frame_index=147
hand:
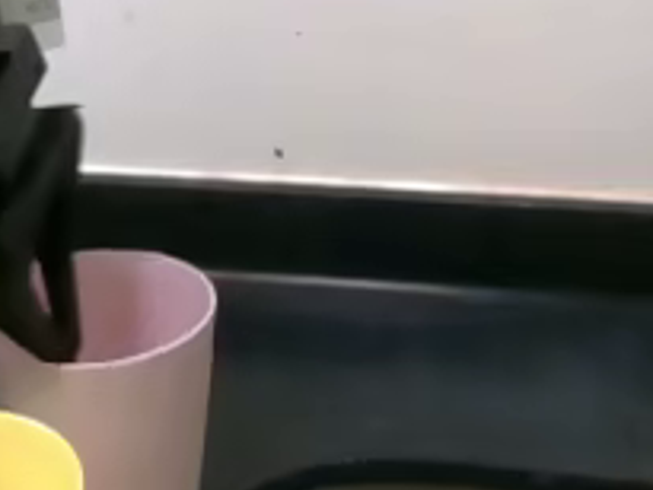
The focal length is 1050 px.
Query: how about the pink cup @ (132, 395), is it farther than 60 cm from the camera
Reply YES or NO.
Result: NO.
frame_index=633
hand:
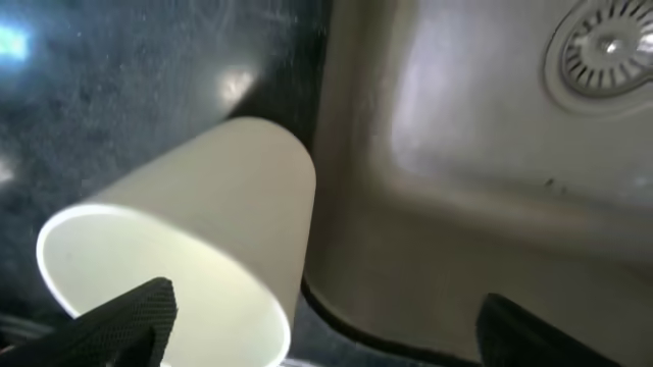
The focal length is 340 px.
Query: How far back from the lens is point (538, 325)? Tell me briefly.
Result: About 7.4 cm from the camera.
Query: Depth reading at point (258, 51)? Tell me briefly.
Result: Point (258, 51) sits about 14.5 cm away.
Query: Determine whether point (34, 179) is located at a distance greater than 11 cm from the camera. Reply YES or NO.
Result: YES.
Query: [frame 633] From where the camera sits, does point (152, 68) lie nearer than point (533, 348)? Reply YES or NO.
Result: NO.
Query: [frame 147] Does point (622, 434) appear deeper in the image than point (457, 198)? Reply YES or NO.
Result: NO.
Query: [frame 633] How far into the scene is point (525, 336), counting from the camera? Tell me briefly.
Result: I'd say 7.2 cm.
